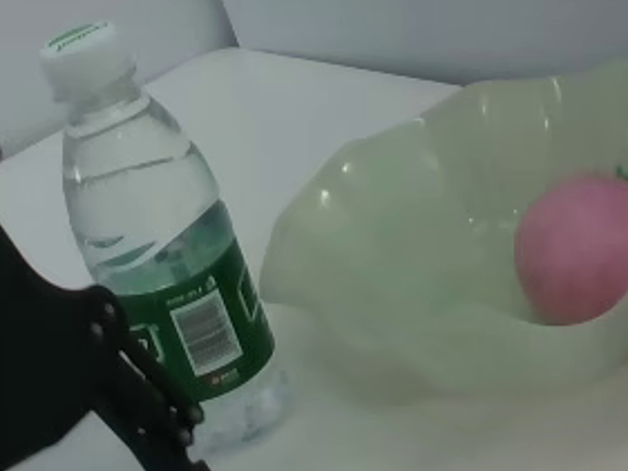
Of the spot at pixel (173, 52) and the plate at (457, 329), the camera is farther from the spot at pixel (173, 52).
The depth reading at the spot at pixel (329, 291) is 579 millimetres.
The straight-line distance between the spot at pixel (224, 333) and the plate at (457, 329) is 96 millimetres.
